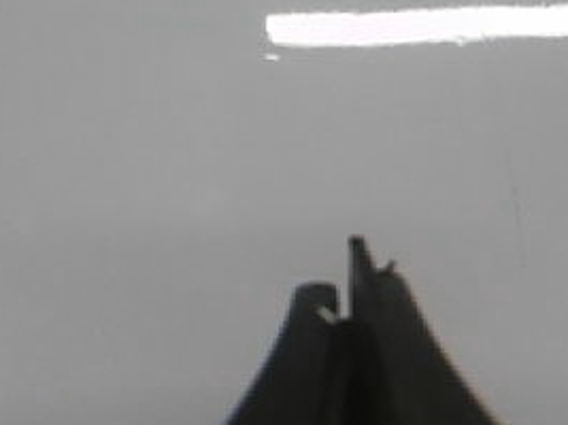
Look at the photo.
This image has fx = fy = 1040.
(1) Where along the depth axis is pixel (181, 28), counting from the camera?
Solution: about 357 millimeters
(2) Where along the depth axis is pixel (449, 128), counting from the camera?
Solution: about 351 millimeters
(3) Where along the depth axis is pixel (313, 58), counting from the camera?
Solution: about 354 millimeters
